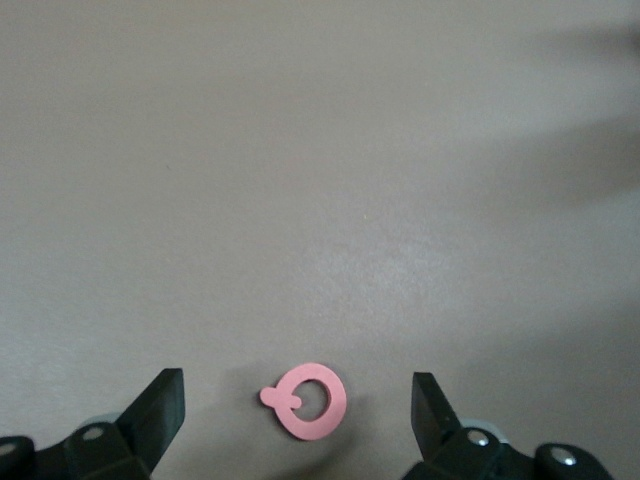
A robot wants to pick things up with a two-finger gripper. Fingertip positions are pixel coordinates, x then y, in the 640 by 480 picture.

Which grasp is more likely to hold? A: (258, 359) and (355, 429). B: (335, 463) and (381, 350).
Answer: A

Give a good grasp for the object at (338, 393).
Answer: [[273, 453], [338, 347]]

